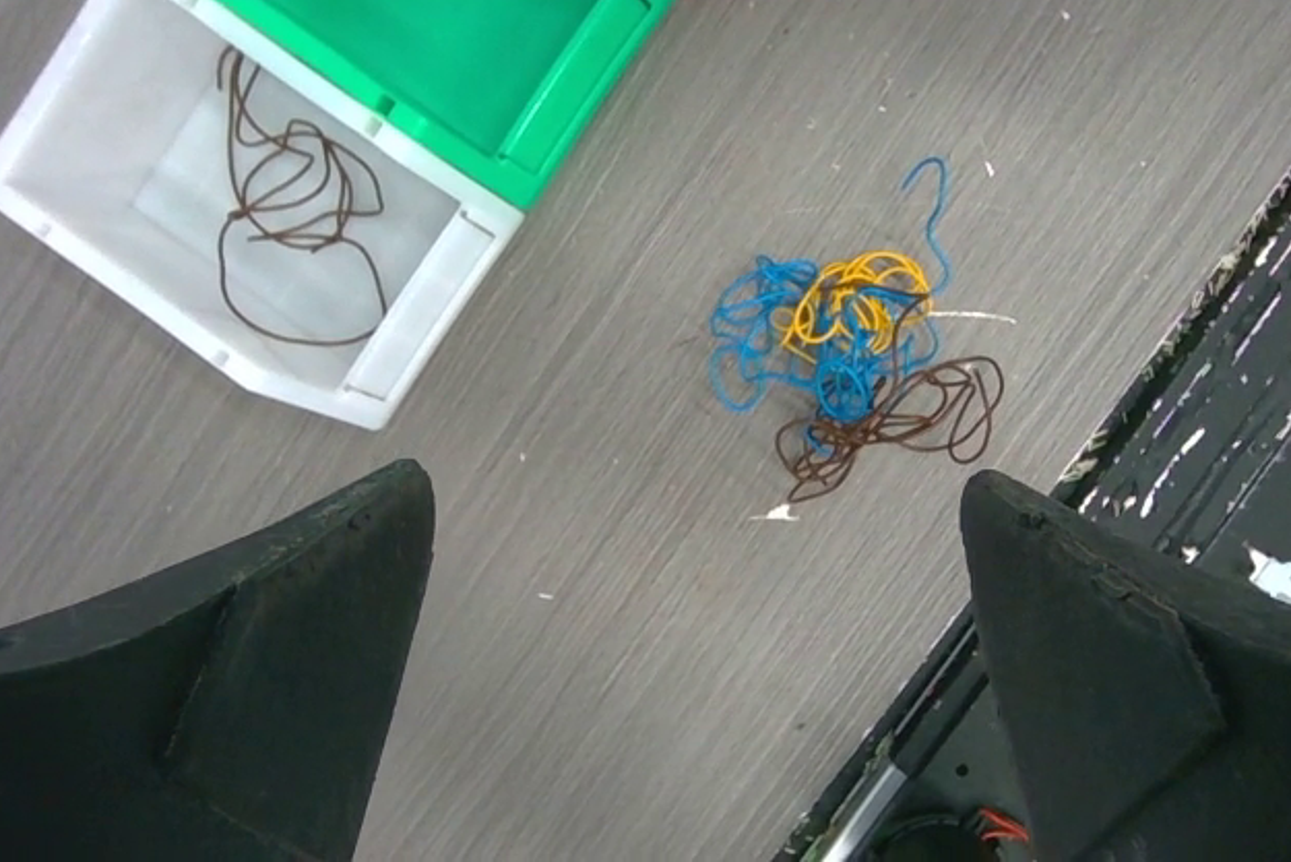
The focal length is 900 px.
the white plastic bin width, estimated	11.8 centimetres
